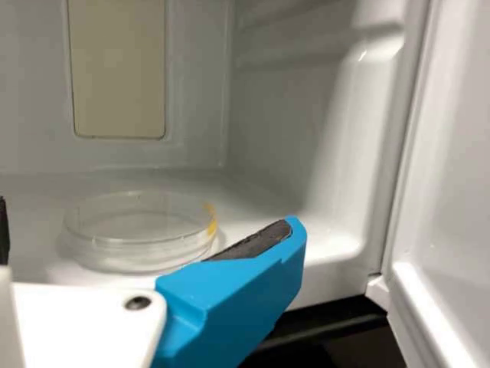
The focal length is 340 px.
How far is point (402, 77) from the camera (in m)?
0.201
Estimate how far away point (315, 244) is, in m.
0.234
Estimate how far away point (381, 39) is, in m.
0.210
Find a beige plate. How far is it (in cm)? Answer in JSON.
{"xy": [119, 69], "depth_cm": 39.2}
